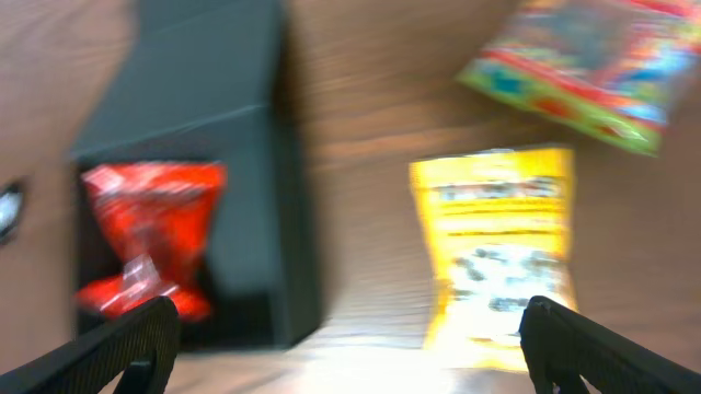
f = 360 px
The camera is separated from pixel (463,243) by 26.5 centimeters.
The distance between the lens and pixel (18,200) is 43.0 centimeters.
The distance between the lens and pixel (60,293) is 40.1 centimeters.
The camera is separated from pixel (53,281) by 40.6 centimeters.
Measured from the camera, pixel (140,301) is 30.2 centimeters away.
